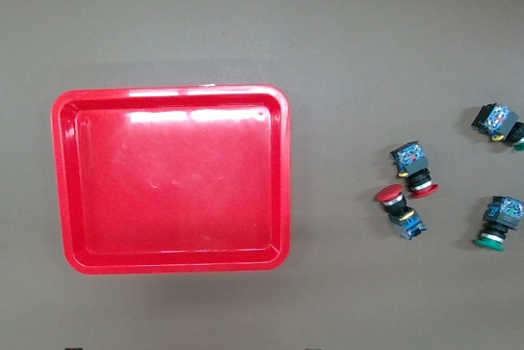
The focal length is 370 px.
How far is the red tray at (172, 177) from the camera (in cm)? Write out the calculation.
Physical size ≈ 33.3 cm
Opposite edges: (56, 182), (290, 176)
Size in pixels = √((290 − 56)² + (182 − 176)²) = 234 px
Depth = focal length × physical size ÷ size in pixels = 370 × 33.3 ÷ 234 = 52.7 cm
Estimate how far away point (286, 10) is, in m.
0.52
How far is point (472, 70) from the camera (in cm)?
53.2
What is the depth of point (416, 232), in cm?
54.3
